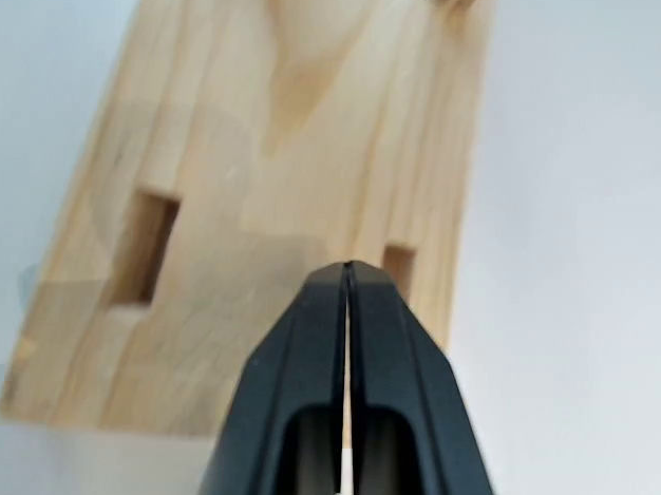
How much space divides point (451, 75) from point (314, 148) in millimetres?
71

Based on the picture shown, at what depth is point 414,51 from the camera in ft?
0.437

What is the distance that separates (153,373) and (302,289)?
0.059m

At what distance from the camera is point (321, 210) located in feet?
0.377

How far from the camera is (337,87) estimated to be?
4.81 inches

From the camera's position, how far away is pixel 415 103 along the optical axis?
0.429 ft

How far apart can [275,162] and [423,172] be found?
0.060m

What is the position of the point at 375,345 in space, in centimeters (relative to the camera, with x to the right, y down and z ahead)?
(0.9, 1.9, 6.1)

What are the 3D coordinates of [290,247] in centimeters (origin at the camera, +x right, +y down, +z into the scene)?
(-1.4, 0.0, 11.1)

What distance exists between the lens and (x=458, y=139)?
137mm

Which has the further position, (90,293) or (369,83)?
(369,83)

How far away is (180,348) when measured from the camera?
0.098 m

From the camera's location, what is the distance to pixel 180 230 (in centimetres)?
10.3

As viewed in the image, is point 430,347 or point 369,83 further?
point 369,83

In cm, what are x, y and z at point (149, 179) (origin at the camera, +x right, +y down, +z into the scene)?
(-5.7, -2.1, 10.3)

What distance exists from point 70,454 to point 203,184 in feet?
0.296

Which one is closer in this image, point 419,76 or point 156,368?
point 156,368

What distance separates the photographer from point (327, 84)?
122 mm

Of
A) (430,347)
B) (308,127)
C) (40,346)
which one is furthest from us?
(308,127)

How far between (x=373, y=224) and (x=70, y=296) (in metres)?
0.097

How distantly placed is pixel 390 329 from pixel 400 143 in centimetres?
8.7

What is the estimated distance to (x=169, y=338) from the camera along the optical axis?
0.320ft

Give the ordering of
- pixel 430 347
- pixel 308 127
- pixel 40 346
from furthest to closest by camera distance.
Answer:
pixel 308 127 → pixel 40 346 → pixel 430 347
